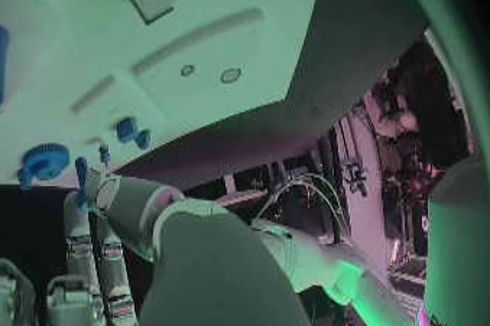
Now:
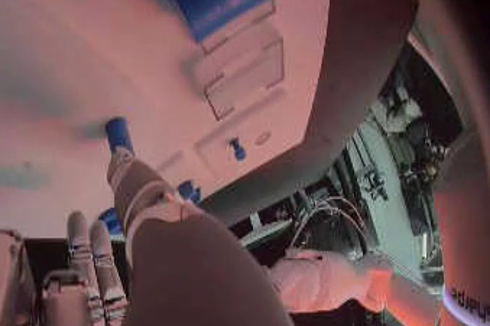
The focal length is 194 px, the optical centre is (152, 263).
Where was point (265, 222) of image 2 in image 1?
[239, 188]
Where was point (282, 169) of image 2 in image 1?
[258, 129]
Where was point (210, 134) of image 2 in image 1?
[151, 56]
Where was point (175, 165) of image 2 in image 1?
[106, 94]
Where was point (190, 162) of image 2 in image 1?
[127, 92]
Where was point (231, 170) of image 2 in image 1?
[192, 113]
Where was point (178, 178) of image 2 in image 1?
[112, 111]
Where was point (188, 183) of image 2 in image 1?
[127, 122]
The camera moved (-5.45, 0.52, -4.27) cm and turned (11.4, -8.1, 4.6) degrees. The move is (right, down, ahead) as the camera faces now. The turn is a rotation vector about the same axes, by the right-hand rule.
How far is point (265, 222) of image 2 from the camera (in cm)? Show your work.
Same point in image 1: (239, 188)
Lens distortion: too large to triangulate
Estimated depth ≈ 149.9 cm
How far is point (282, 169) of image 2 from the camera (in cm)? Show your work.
Same point in image 1: (258, 129)
Lens distortion: too large to triangulate
Estimated depth ≈ 34.5 cm
